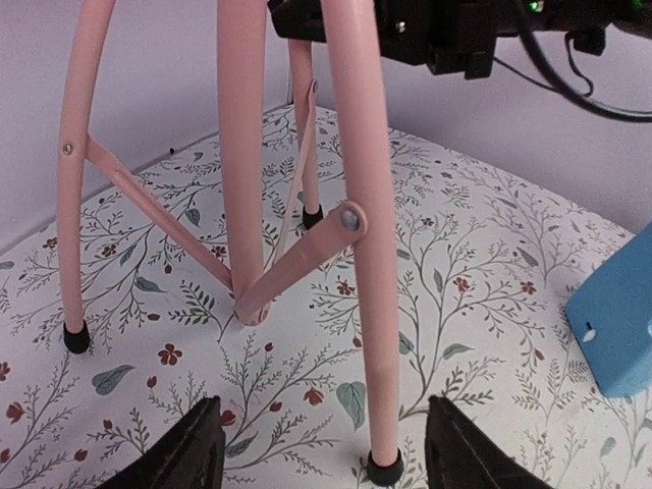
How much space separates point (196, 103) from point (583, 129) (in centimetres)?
60.0

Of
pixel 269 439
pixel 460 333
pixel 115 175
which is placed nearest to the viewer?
pixel 115 175

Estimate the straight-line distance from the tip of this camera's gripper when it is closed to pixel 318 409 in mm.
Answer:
114

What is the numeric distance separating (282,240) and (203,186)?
13.3 cm

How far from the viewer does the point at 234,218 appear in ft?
0.520

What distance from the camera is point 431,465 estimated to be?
8.6cm

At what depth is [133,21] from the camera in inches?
12.44

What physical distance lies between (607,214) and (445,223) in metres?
0.371

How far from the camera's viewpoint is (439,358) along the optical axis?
230mm

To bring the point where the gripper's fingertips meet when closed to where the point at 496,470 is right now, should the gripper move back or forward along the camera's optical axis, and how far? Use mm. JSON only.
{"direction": "back", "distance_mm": 39}

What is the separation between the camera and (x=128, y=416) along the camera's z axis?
172 millimetres

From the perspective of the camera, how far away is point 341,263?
0.298 metres

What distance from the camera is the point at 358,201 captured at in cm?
9.3

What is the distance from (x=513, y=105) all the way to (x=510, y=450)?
49.4 centimetres

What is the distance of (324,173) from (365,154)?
333 millimetres

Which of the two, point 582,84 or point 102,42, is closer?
point 102,42

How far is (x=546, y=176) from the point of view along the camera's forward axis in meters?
0.493

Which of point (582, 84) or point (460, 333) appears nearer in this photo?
point (460, 333)

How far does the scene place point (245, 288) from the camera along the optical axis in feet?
0.617

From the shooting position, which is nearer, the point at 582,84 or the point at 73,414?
the point at 73,414

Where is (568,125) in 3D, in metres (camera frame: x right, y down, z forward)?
(0.387, -0.180, 0.433)

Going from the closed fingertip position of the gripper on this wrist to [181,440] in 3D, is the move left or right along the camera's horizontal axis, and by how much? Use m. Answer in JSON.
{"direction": "left", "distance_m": 0.034}

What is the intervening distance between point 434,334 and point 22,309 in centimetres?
33.8

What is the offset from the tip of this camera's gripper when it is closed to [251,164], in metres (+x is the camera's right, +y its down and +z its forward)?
(-0.031, -0.084, 0.050)

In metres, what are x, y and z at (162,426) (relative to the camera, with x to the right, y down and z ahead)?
(-0.096, 0.111, 0.172)

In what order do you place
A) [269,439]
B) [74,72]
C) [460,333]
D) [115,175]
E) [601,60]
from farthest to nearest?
[601,60], [460,333], [269,439], [115,175], [74,72]

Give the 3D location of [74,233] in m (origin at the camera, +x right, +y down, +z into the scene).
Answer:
(-0.127, -0.003, 0.147)
